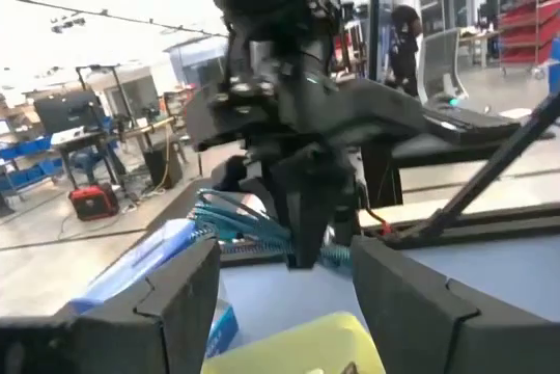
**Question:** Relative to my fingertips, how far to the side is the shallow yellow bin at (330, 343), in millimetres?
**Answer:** 85 millimetres to the right.

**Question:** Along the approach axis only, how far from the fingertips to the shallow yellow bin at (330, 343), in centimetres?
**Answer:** ~24.5 centimetres.

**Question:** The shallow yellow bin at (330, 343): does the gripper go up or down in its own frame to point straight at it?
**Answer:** Down.

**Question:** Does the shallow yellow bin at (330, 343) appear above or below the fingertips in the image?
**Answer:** Below.

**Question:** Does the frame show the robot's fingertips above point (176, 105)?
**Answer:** No.

